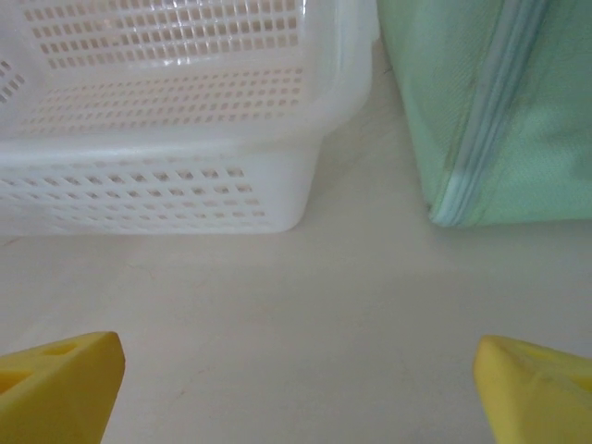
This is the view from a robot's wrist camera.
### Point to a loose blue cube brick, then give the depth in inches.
I can't answer that: there isn't a loose blue cube brick in the photo.

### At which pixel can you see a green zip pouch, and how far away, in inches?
500,111, 5 in

